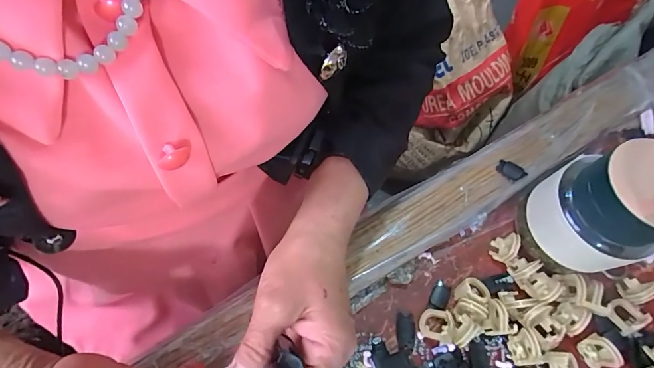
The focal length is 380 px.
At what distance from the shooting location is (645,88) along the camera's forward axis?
38.0cm

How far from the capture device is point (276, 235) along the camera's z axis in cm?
34.2

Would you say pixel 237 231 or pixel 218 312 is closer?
pixel 218 312

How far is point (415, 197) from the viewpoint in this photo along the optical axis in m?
0.32

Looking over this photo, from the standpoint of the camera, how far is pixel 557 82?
0.67 m

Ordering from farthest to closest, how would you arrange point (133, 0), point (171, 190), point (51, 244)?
1. point (51, 244)
2. point (171, 190)
3. point (133, 0)

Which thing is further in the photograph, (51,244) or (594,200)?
(594,200)

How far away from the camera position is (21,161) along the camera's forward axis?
14.6 cm

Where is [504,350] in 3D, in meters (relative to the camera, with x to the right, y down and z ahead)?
(0.131, 0.124, 0.284)

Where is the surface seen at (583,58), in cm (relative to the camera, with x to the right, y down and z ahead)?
(42.0, -20.7, 62.7)

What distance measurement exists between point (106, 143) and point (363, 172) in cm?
14.9

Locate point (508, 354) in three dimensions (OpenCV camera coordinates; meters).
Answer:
(0.133, 0.125, 0.281)

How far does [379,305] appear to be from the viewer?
0.30m

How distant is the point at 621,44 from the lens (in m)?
0.58

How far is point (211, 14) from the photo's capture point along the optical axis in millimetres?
146

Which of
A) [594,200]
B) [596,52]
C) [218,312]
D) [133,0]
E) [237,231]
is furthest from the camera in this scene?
[596,52]

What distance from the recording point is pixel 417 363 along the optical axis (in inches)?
11.07

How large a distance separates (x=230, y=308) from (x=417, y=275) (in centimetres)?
14.7

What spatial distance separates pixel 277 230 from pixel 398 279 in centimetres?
11.2

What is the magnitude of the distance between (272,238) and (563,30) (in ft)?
2.62

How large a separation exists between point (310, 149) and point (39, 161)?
166 mm

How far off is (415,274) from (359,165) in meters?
0.11

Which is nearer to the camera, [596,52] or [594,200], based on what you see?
[594,200]
